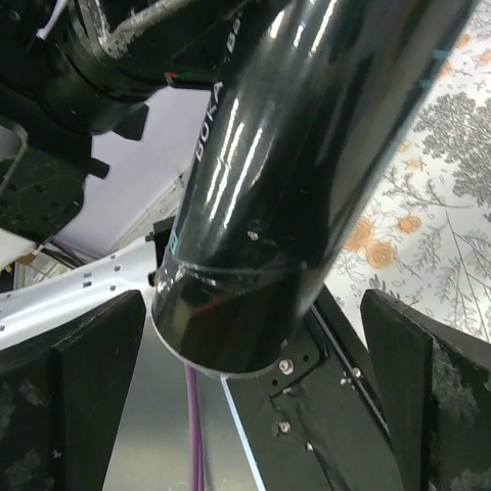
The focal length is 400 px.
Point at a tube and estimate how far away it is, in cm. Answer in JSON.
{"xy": [326, 79], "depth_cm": 10.1}
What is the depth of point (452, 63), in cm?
42.2
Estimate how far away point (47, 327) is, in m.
0.348
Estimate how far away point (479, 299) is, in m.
0.315
